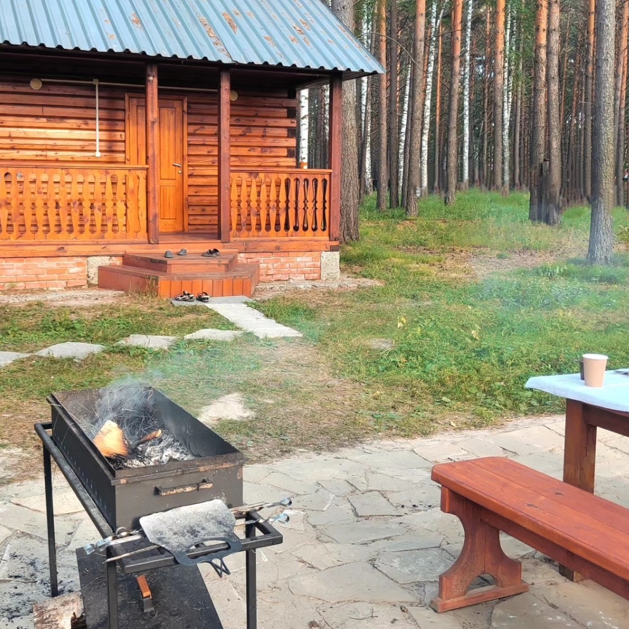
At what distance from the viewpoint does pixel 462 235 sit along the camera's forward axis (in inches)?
664

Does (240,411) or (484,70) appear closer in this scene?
(240,411)

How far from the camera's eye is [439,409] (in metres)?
5.58

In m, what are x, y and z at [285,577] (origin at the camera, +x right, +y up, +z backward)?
(-0.12, -1.08, -3.20)

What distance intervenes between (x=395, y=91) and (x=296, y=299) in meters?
15.4

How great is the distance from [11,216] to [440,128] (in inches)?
1137

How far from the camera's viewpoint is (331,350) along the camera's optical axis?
23.4 ft

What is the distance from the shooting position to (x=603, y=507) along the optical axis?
9.03 ft

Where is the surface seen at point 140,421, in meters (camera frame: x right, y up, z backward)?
(-0.66, -0.41, -2.93)

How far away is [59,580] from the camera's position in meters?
3.10

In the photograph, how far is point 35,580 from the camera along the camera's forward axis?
311 cm

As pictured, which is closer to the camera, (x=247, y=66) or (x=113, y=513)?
(x=113, y=513)

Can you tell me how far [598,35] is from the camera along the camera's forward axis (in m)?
11.7

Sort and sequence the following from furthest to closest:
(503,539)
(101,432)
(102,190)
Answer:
(102,190)
(503,539)
(101,432)

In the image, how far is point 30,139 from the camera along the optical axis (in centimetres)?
1102

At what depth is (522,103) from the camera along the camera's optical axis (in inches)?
1493

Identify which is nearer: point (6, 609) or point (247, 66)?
point (6, 609)

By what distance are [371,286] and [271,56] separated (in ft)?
11.3

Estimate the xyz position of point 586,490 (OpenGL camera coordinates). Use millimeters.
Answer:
(1188, -770, -3455)

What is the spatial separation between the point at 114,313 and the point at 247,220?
3353 millimetres

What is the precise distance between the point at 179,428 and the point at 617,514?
154cm

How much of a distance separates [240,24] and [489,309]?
5485mm

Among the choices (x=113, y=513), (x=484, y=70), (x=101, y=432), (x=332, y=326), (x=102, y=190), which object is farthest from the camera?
(x=484, y=70)
